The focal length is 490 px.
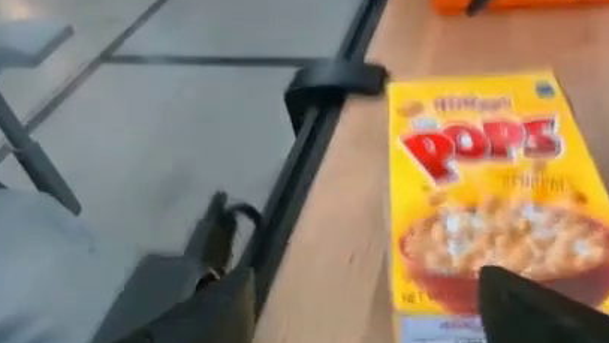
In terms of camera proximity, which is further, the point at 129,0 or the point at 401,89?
the point at 129,0

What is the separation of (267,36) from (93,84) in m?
0.734

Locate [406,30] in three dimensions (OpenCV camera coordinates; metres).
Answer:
(0.070, -0.096, 0.336)

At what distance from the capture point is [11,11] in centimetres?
279.2

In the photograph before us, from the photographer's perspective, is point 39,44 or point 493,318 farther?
point 39,44

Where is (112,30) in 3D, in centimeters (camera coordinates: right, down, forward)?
(-91.3, -66.7, 237.4)

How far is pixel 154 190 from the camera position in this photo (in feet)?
4.754

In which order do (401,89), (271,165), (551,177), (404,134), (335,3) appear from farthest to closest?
(335,3), (271,165), (401,89), (404,134), (551,177)

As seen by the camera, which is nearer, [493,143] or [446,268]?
[446,268]

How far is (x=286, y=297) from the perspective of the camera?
196mm

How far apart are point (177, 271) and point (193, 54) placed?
200.6cm

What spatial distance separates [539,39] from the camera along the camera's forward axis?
0.300m

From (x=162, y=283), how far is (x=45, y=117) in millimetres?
1998

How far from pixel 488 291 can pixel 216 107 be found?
167.4 centimetres

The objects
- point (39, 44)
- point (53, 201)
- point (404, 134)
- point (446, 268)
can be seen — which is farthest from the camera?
point (53, 201)

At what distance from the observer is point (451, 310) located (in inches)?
5.29

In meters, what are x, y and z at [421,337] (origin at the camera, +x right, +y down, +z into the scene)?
(0.035, 0.051, 0.143)

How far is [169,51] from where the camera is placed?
2.110 metres

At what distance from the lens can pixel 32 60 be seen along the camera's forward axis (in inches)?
22.20

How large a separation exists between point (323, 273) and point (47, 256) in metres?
0.462

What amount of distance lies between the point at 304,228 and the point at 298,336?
0.180 feet

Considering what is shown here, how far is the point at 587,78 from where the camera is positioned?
0.263m

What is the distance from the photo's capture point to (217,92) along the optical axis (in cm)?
179.2
